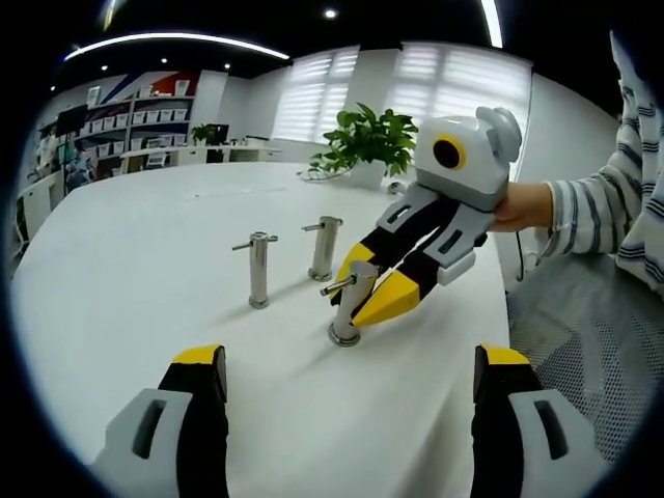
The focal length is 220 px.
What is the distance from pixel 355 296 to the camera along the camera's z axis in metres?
0.14

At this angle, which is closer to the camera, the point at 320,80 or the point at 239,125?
the point at 320,80

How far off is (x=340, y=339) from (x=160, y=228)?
303 millimetres

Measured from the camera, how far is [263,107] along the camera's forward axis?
12.365 feet

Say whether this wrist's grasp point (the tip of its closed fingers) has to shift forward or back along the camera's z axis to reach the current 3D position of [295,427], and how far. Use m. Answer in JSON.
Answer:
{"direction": "back", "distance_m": 0.022}

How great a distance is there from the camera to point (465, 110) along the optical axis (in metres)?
1.81

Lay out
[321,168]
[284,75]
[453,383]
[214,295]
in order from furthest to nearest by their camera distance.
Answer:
[284,75] → [321,168] → [214,295] → [453,383]

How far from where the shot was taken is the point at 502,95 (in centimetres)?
148.5

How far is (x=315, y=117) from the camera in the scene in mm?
3048

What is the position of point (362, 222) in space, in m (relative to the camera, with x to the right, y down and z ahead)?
(0.032, -0.064, 0.448)

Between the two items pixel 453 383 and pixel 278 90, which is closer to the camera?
pixel 453 383

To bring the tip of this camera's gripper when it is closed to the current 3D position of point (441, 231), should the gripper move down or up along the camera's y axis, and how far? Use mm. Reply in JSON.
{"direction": "up", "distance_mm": 75}

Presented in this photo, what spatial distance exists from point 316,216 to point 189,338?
1.090 ft

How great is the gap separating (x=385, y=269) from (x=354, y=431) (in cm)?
11.7

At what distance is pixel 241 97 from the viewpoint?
3.96 metres

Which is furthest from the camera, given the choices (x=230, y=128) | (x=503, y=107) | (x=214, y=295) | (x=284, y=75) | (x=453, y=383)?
(x=230, y=128)

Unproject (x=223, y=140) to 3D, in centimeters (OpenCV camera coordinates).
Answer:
(-201.0, -184.2, 283.8)

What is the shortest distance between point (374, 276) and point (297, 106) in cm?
417.5

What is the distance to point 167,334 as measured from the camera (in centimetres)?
11.6

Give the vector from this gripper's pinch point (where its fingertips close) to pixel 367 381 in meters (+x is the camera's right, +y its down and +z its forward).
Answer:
(0.011, 0.030, 0.019)

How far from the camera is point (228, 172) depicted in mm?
676

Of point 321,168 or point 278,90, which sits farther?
point 278,90

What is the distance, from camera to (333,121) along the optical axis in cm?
287.5

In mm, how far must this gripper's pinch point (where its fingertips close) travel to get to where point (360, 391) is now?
35

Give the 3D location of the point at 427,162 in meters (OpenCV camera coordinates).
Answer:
(0.065, -0.073, 0.158)

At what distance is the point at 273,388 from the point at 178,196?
464 mm

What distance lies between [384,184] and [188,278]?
116.1 centimetres
